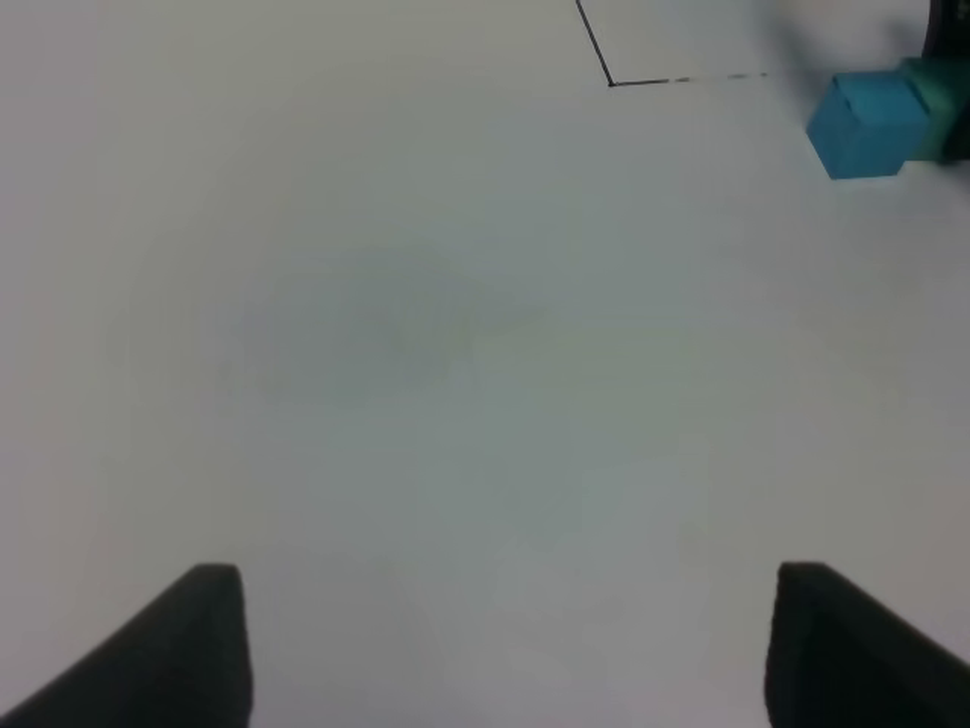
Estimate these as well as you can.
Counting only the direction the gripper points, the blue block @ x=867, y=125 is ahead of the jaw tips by 34.6 cm.
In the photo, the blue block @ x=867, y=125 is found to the right of the gripper.
